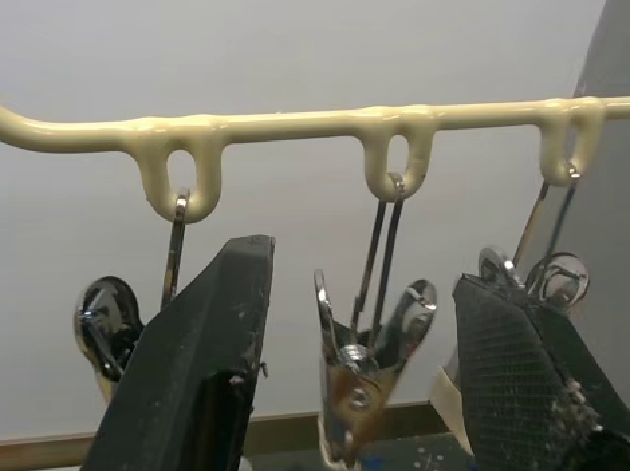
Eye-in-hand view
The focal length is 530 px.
- Of the spot at (232, 295) and the spot at (296, 20), which is a longer way from the camera?
- the spot at (296, 20)
- How much further from the camera does the spot at (598, 12) appear to be than the spot at (286, 134) (centimetres)?
- 50.7cm
- How far away does the spot at (388, 118) sit from the point where this was shot (centimetres)?
- 14.9cm
- Tell me how far it is between the spot at (524, 447) and the spot at (174, 415). Give it in centimetres.
- 4.8cm
- Give me the depth of the spot at (174, 415). Give it in centimetres.
- 6.2cm
- Depth estimate for the spot at (524, 447), please. Give it in centimetres.
- 7.2cm
